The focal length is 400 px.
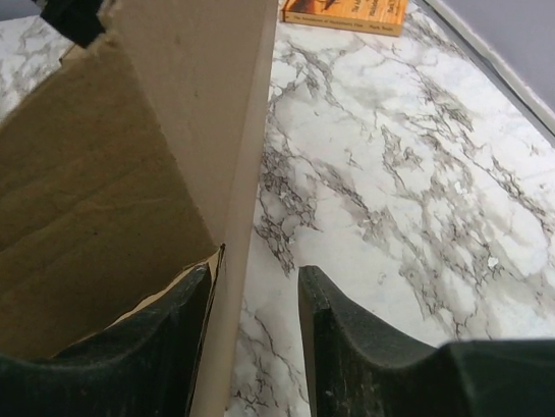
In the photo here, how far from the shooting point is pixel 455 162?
433 millimetres

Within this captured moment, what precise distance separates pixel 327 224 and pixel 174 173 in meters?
0.292

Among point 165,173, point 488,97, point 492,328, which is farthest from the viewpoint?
point 488,97

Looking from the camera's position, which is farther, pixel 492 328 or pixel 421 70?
pixel 421 70

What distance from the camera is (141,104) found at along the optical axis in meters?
0.092

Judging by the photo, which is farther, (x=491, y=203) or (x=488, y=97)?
(x=488, y=97)

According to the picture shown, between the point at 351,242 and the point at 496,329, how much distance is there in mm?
140

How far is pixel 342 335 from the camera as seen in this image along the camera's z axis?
8.1 centimetres

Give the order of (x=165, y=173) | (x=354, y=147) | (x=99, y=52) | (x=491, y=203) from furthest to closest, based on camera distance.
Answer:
1. (x=354, y=147)
2. (x=491, y=203)
3. (x=165, y=173)
4. (x=99, y=52)

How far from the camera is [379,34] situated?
22.63 inches

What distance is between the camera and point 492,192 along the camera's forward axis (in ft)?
1.341

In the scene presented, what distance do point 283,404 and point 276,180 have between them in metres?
0.217

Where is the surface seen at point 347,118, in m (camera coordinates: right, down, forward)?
(0.083, -0.105, 0.476)

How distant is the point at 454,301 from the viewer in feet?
1.117

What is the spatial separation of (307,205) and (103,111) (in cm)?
32.1

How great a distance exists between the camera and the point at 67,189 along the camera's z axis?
0.322ft

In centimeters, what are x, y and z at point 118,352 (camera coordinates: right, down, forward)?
(-2.9, 2.6, 7.1)

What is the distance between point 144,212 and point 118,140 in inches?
0.96

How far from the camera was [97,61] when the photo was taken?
0.083 m

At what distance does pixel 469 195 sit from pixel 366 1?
34.7 centimetres

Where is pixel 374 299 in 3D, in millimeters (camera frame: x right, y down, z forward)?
(83, 78, 343)

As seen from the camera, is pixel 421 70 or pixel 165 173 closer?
pixel 165 173

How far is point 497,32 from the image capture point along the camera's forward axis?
54.0cm
